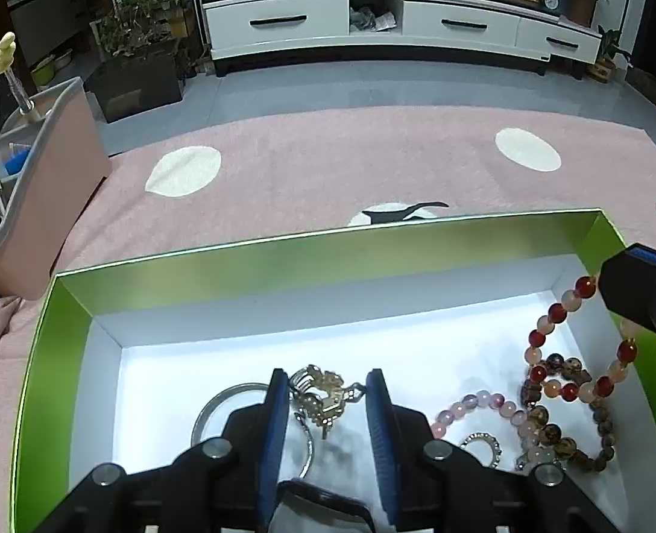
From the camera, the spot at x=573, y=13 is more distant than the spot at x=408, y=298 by 3.9 feet.
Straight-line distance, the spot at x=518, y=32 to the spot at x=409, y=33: 1.9 feet.
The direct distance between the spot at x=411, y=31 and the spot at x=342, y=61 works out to 1.1 feet.
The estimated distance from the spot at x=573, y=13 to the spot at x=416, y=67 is 3.6 feet.
